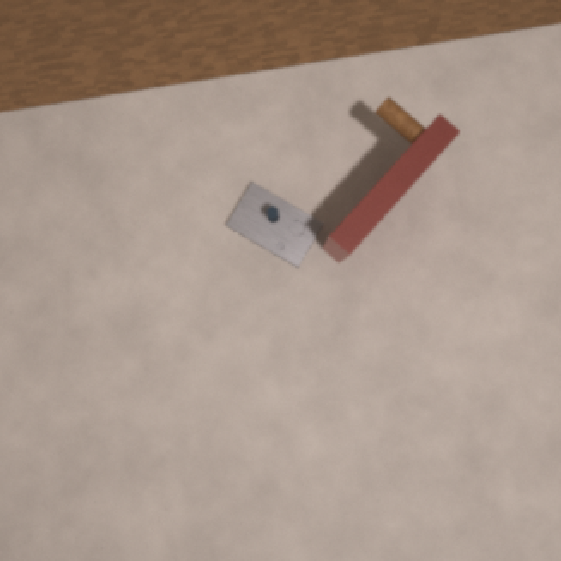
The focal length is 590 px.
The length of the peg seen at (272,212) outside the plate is 4 centimeters.
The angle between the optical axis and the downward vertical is 2°.
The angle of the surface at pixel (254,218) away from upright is 90°.
